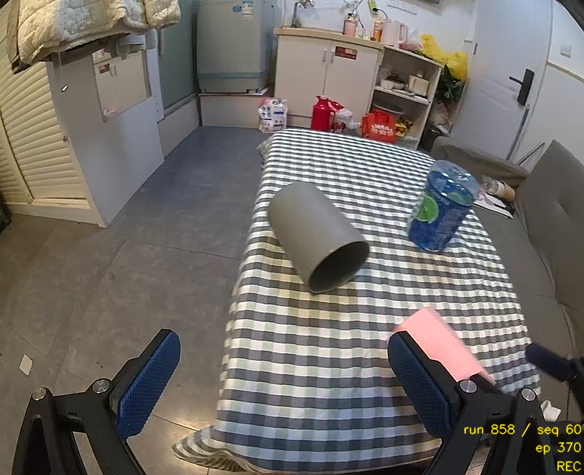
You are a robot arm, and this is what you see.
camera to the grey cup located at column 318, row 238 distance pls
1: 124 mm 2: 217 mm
2
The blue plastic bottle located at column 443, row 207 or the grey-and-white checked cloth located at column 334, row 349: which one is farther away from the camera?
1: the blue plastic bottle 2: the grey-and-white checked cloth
1
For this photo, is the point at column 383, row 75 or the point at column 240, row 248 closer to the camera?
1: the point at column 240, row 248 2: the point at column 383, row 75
1
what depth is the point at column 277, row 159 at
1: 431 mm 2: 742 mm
1
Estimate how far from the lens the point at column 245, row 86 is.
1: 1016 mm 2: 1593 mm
2
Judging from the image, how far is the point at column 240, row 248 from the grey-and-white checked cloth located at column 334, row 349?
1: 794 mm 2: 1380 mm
1
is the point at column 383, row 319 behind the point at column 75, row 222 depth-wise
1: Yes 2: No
2
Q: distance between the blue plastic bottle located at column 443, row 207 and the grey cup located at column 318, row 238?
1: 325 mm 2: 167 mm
2
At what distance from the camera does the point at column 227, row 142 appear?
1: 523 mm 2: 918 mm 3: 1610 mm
3
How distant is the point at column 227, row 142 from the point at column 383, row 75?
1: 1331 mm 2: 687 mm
1
